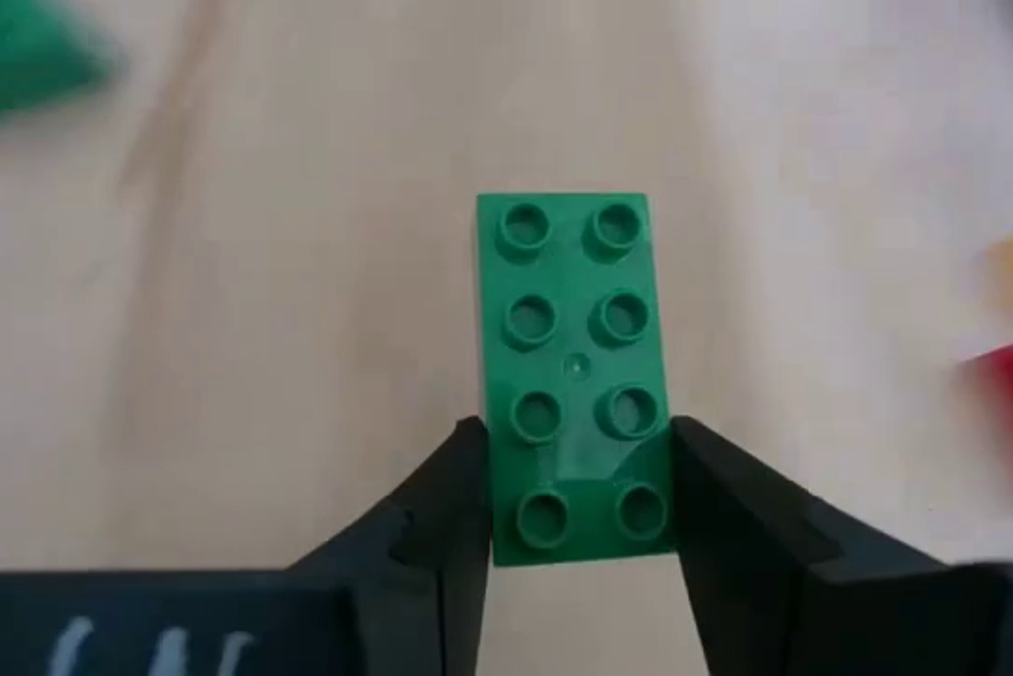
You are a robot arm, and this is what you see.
> how long is the green studded block @ (569, 338) actually, not in the image
A. 1.1 inches
B. 2.3 inches
B.
> What's the depth to the green studded block @ (569, 338)?
A. 2.6 inches
B. 3.8 inches
B.
> How far should the jaws open to grab the green studded block @ (569, 338)?
A. 2.1 inches
B. 1.2 inches
C. 3.7 inches
D. 0.6 inches
B.
